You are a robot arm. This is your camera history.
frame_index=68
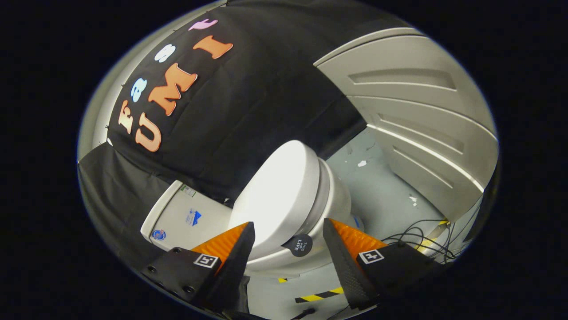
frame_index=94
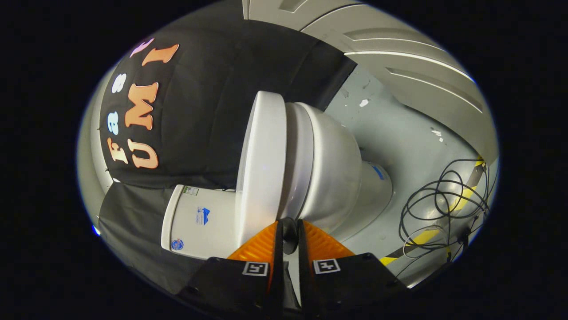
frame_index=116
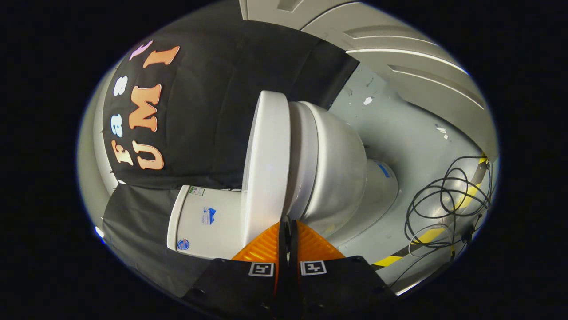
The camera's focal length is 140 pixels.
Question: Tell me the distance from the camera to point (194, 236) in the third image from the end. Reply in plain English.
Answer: The camera's distance to point (194, 236) in the third image from the end comes out to 15.0 inches.

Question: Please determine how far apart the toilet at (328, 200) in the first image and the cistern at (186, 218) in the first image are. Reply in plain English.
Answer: The straight-line distance between the toilet at (328, 200) in the first image and the cistern at (186, 218) in the first image is 21.3 inches.

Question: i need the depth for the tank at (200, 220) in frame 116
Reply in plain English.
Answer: The distance between the lens and the tank at (200, 220) in frame 116 is 17.3 inches.

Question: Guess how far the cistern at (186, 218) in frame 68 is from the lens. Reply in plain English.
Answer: Measured from the camera, the cistern at (186, 218) in frame 68 is 16.7 inches away.

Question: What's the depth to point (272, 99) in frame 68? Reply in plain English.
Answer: Point (272, 99) in frame 68 appears at a camera distance of 38.3 inches.

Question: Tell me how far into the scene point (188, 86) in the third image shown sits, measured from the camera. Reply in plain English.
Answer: The camera is separated from point (188, 86) in the third image shown by 26.6 inches.

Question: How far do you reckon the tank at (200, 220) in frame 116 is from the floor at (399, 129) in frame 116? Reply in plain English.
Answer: The 3D distance between the tank at (200, 220) in frame 116 and the floor at (399, 129) in frame 116 comes to 35.2 inches.

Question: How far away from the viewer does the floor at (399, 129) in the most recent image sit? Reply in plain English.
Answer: The distance between the lens and the floor at (399, 129) in the most recent image is 16.6 inches.

